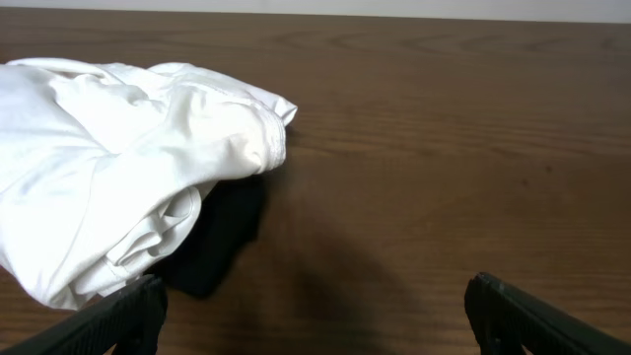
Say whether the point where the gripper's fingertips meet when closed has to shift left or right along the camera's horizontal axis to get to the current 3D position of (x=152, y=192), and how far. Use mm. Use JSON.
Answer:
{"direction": "left", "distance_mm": 83}

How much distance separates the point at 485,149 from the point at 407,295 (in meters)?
0.191

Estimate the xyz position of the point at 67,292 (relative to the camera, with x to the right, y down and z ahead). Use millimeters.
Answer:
(-123, 57, 156)

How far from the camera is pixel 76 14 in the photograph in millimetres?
518

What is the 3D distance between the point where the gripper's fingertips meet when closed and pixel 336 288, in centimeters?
13.9

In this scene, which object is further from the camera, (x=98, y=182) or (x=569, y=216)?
(x=569, y=216)

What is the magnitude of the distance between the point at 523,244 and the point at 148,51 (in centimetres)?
49.9

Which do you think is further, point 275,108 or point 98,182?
point 275,108

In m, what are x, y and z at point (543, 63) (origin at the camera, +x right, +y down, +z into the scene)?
(0.332, -0.168, 0.466)

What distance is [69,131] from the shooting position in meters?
0.208

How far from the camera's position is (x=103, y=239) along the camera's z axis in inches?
6.05

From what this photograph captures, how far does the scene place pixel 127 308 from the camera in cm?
7.7

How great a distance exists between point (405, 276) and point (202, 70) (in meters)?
0.248

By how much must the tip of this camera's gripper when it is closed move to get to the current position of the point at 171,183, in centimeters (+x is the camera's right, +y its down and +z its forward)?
(-7.6, -3.0, 7.2)

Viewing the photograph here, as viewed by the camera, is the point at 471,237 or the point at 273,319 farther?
the point at 471,237

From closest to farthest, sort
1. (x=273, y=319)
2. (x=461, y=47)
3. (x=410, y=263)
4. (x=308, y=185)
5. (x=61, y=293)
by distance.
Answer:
(x=61, y=293), (x=273, y=319), (x=410, y=263), (x=308, y=185), (x=461, y=47)

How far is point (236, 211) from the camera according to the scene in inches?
8.58

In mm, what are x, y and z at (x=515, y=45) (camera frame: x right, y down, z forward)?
(313, -209, 502)

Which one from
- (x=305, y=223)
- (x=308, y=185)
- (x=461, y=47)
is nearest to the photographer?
(x=305, y=223)

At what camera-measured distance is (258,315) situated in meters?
0.211

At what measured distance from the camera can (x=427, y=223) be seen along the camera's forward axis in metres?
0.267

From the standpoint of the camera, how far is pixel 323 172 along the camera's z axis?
11.83 inches

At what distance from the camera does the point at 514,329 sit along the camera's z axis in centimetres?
7.5

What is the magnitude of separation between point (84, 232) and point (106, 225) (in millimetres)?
11

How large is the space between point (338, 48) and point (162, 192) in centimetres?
38.2

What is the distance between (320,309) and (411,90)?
29.6cm

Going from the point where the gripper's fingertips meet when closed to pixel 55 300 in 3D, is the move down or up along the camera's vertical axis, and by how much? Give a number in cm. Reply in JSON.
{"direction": "down", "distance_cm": 2.6}
